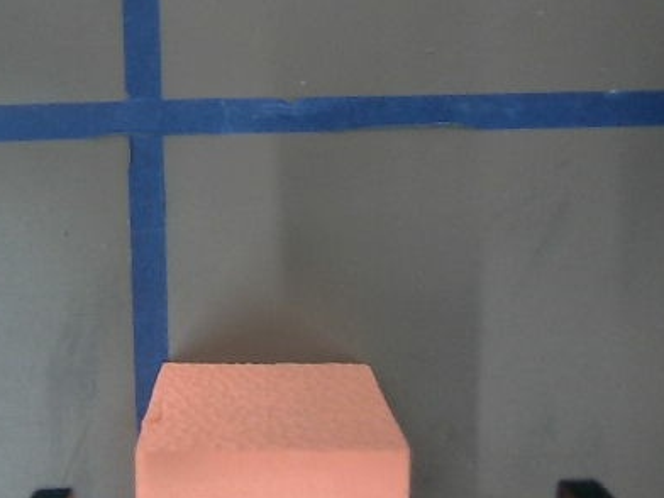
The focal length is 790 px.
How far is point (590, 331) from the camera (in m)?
0.227
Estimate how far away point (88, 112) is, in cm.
21.8
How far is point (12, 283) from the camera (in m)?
0.224
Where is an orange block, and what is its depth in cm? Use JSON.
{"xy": [273, 466], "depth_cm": 16.9}
